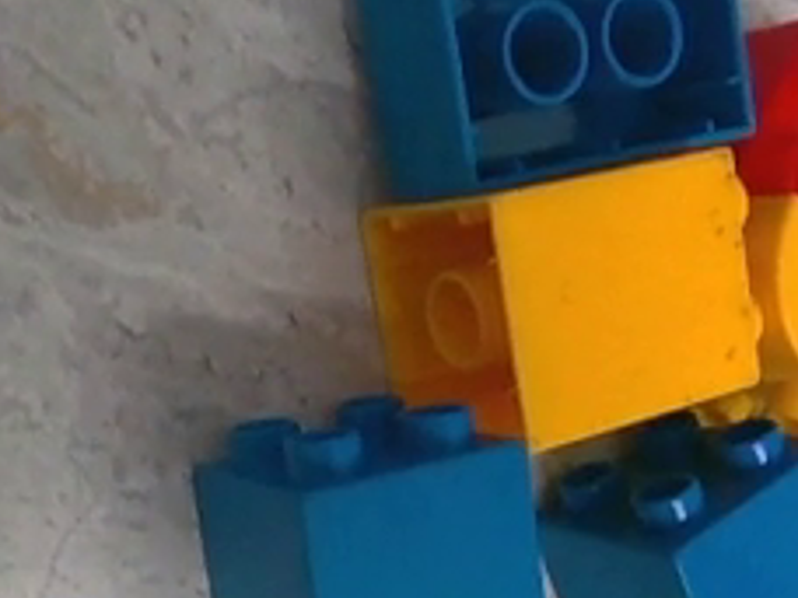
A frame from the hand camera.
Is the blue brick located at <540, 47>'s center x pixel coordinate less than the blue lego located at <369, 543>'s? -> no
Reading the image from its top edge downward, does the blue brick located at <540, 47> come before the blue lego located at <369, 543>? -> yes
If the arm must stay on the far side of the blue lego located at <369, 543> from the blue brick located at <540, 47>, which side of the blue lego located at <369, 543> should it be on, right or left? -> left
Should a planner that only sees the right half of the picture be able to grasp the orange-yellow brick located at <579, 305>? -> yes
